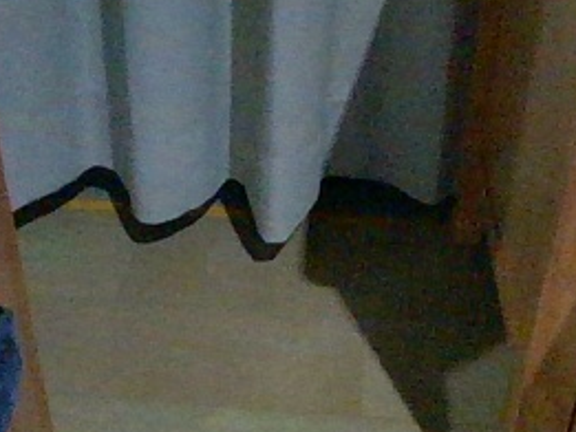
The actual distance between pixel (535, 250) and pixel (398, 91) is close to 37.3 cm.
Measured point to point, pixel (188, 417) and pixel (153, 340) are 10.2 cm apart.
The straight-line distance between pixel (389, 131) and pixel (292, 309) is 21.7 cm.
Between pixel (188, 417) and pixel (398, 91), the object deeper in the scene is pixel (398, 91).
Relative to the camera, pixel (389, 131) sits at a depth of 93.1 cm.
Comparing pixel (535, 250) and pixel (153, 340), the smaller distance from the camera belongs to pixel (535, 250).
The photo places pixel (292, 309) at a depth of 87.3 cm.
